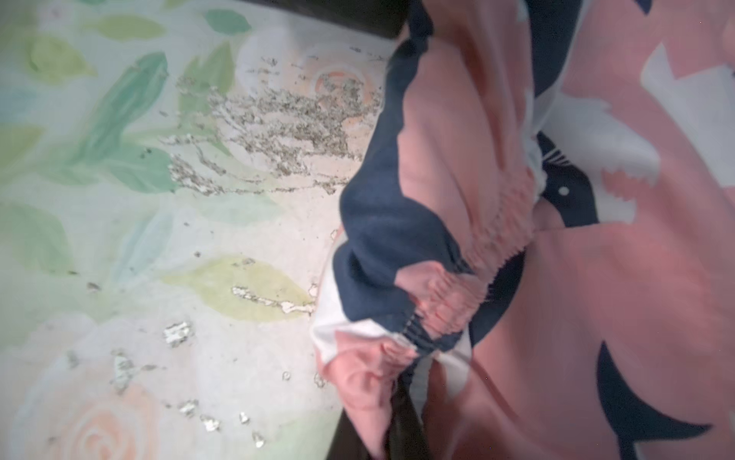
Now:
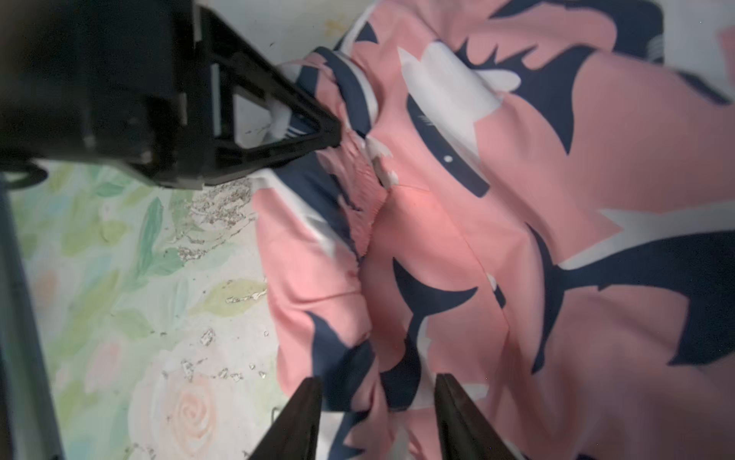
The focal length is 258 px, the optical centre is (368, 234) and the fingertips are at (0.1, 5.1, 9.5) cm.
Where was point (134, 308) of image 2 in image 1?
[50, 213]
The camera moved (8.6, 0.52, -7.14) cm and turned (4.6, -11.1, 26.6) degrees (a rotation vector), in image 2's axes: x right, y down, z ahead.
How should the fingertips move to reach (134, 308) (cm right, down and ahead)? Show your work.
Same point in image 1: (50, 213)
Lens distortion: small, but non-square pixels can throw off triangulation
Depth ≈ 21.6 cm
Right of the camera ≈ -19.7 cm
Down from the camera ≈ 5.8 cm
Offset = (right, down, depth) - fingertips = (-19.7, 5.8, 21.6) - (0.1, 5.1, 9.5) = (-19.8, 0.7, 12.1) cm
Is that point where the fingertips would close? no
